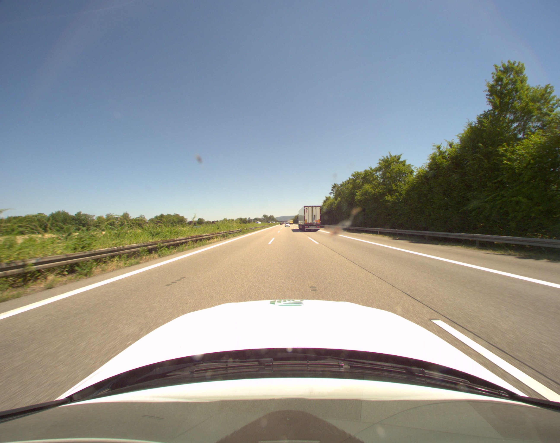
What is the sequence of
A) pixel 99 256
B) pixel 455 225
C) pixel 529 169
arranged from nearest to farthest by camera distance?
1. pixel 99 256
2. pixel 529 169
3. pixel 455 225

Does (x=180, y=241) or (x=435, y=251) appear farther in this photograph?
(x=180, y=241)

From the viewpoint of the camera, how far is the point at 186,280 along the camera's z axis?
5622 millimetres

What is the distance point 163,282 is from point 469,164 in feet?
61.3

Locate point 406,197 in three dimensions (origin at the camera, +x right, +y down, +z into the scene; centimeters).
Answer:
(1230, -226, 2099)

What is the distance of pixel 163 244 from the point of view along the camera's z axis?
1023 cm

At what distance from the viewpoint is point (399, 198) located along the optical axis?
23.4m

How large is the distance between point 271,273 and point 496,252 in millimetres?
10703

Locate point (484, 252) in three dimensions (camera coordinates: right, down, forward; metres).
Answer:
(9.11, 1.46, 9.51)

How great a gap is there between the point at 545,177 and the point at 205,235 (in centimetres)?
2051

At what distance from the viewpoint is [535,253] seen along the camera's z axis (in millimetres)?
9425

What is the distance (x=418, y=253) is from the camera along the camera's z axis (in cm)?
976

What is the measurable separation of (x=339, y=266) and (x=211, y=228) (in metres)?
15.6

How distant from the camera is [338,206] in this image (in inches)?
1884

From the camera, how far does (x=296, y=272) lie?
20.7 feet

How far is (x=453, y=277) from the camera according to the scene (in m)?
5.57

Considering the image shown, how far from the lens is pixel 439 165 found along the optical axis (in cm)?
1613

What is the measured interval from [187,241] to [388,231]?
18.2 meters

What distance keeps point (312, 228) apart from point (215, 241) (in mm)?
19919

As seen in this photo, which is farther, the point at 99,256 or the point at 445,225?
the point at 445,225

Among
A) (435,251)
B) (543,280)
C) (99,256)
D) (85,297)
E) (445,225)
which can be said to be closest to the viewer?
(85,297)

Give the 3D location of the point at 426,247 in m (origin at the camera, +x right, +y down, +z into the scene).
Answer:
(7.91, 1.49, 11.61)

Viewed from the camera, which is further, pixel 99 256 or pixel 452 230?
pixel 452 230
